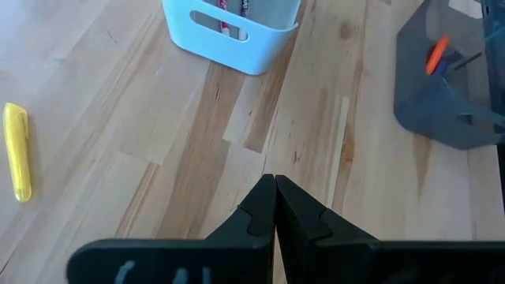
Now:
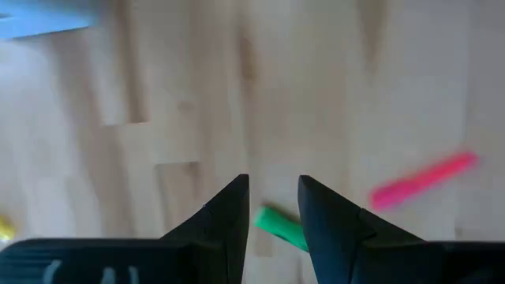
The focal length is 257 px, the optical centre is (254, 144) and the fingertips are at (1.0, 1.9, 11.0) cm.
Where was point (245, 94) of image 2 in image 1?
[342, 169]
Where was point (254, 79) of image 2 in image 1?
[352, 162]
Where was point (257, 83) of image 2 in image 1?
[353, 165]
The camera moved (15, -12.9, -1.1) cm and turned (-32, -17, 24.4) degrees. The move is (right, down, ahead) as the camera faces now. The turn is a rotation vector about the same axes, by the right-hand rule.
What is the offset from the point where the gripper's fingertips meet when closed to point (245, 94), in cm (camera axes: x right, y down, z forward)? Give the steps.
Same point in image 1: (342, 169)
Lens distortion: small
Corrected for the turn = (342, 169) rotated by (32, 17, -24.4) degrees = (432, -68)
Shift in x = 432 − 245 = 187 px
Pixels from centre = 432 − 254 = 178 px
Depth = (focal length × move right − pixels from centre × move ahead) / shift = (257 × 15 − 178 × (-1.1)) / 187 = (3855 − (-195.8)) / 187 = 4050.8 / 187 = 21.7 cm
Right of the camera = (x − centre x) × depth / focal length = (245 − 254) × 21.7 / 257 = -0.8 cm
Down from the camera = (y − centre y) × depth / focal length = (94 − 144) × 21.7 / 257 = -4.2 cm
From the fingertips = (right, down, depth) − fingertips = (-0.8, -4.2, 21.7) − (1.0, 1.9, 11.0) = (-1.8, -6.1, 10.7) cm
Would closing now pinch that exact spot? no
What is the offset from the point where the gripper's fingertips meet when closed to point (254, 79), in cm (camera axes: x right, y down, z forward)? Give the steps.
Same point in image 1: (352, 162)
Lens distortion: small
Corrected for the turn = (352, 162) rotated by (32, 17, -24.4) degrees = (446, -89)
Shift in x = 446 − 254 = 192 px
Pixels from centre = 446 − 254 = 192 px
Depth = (focal length × move right − pixels from centre × move ahead) / shift = (257 × 15 − 192 × (-1.1)) / 192 = (3855 − (-211.2)) / 192 = 4066.2 / 192 = 21.2 cm
Right of the camera = (x − centre x) × depth / focal length = (254 − 254) × 21.2 / 257 = 0.0 cm
Down from the camera = (y − centre y) × depth / focal length = (79 − 144) × 21.2 / 257 = -5.4 cm
From the fingertips = (right, down, depth) − fingertips = (0.0, -5.4, 21.2) − (1.0, 1.9, 11.0) = (-1.0, -7.3, 10.2) cm
Would closing now pinch that exact spot? no
